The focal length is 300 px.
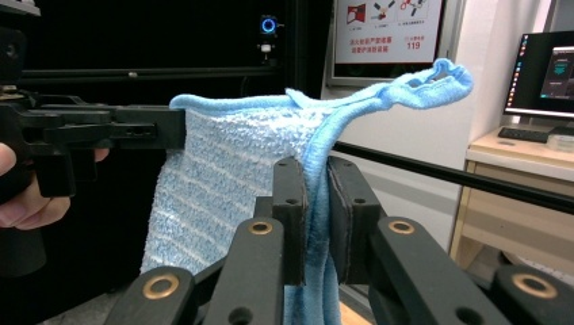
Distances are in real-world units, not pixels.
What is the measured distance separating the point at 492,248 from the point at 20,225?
2.098m

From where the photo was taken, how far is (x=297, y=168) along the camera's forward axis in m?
0.098

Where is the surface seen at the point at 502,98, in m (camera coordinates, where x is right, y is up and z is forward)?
(1.010, 0.299, 1.361)

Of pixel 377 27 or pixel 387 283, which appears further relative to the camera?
pixel 377 27

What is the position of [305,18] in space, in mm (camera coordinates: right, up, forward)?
(83, 631, 1284)

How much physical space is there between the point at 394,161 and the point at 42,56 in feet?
3.921

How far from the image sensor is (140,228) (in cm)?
137.6

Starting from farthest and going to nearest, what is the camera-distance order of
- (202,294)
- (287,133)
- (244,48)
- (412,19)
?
(244,48) > (412,19) > (287,133) > (202,294)

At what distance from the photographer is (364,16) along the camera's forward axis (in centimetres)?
133.7

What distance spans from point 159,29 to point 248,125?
1.127 meters

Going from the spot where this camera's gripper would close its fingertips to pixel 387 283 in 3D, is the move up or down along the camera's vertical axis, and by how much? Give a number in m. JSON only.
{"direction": "down", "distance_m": 0.021}

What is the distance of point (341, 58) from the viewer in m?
1.479

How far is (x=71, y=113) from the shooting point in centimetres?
15.8

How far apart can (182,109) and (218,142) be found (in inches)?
1.41

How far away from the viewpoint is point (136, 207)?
1327 mm

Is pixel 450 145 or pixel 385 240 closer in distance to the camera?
pixel 385 240

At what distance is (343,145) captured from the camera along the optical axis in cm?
125.3

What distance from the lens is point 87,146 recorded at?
161 millimetres

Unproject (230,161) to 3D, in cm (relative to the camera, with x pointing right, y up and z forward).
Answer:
(-3.0, 0.0, 15.8)

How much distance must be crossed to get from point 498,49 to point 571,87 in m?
0.378

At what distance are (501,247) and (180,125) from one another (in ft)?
4.707

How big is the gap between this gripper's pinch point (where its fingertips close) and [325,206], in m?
0.018

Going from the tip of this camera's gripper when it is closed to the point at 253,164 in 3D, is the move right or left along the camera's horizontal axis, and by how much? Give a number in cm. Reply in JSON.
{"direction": "left", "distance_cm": 2.5}

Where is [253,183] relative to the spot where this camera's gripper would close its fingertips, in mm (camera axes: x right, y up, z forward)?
(-25, -4, 32)

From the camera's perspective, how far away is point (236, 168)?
15.4cm

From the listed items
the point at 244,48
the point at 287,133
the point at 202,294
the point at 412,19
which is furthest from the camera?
the point at 244,48

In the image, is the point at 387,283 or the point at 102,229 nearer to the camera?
the point at 387,283
